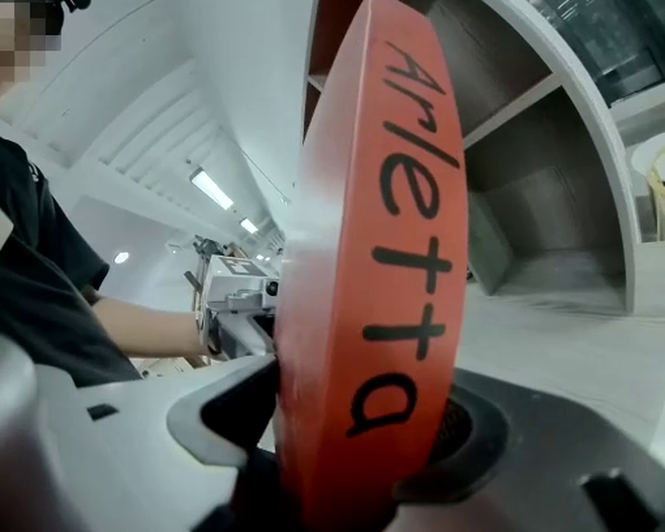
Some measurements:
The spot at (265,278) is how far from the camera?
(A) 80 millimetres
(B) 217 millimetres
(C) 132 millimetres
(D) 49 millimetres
(B)
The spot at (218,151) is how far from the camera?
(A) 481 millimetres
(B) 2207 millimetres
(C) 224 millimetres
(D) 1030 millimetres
(B)
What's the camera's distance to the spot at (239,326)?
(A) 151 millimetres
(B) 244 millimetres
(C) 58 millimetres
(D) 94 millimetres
(A)
